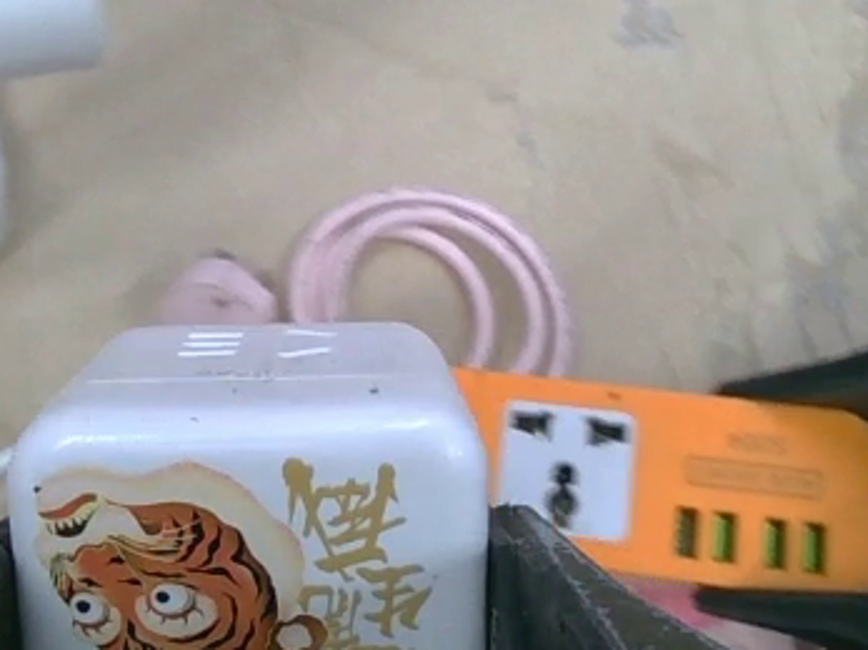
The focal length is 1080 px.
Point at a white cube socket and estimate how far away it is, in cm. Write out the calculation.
Position in the image: (253, 473)
Opposite edges: (19, 586), (484, 580)
Apparent span = √((484 − 19)² + (586 − 580)²) = 465 px
Actual span ≈ 5.2 cm
Depth = focal length × actual span / apparent span = 1080 × 5.2 / 465 = 12.1 cm
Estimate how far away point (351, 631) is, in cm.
11.9
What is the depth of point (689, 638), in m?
0.108
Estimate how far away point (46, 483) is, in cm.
11.9
